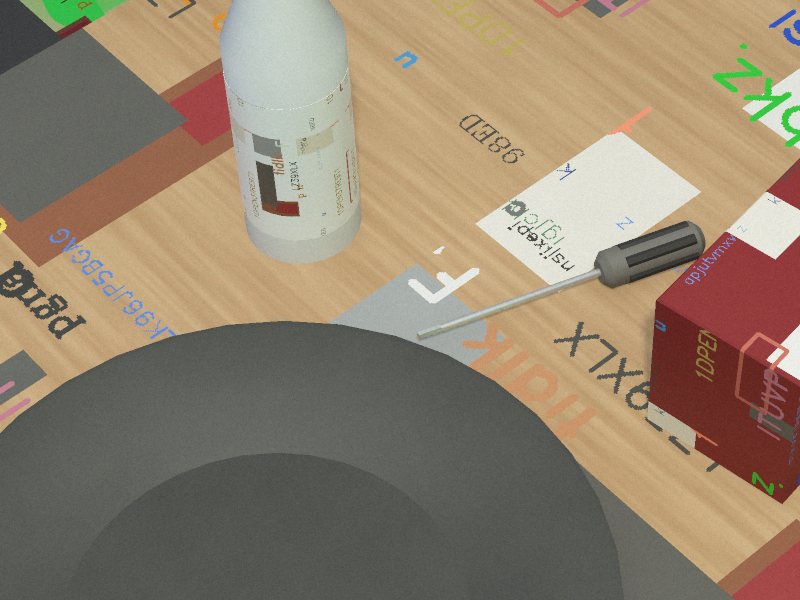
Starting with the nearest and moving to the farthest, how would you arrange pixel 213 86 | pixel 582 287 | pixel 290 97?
pixel 290 97
pixel 582 287
pixel 213 86

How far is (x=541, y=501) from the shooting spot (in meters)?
0.817

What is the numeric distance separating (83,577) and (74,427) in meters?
0.064

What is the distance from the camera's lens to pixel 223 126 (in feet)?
3.189

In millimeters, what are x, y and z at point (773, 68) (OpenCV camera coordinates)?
(169, -105, 980)

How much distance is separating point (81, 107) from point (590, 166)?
0.765ft

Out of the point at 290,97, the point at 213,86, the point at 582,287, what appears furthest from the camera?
the point at 213,86

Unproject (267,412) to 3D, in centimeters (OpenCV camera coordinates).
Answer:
(-5.2, 4.5, 85.6)

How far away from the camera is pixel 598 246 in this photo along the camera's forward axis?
916mm

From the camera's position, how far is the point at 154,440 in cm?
85.0

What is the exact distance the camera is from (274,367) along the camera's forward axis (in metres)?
0.865

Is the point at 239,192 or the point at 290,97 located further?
the point at 239,192

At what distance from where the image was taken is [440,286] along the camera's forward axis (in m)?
0.906

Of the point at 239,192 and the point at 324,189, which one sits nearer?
the point at 324,189

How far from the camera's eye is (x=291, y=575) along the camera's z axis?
0.813 metres

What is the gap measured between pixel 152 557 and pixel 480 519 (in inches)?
4.93

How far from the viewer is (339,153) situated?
879 millimetres

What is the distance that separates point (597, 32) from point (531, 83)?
0.045m

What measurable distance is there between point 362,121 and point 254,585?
249 millimetres

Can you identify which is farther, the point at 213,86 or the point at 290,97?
the point at 213,86

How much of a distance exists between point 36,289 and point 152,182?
0.075m

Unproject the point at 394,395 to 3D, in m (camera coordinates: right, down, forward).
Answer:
(-0.002, 0.038, 0.854)

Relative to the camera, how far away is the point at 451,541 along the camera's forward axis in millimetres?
819
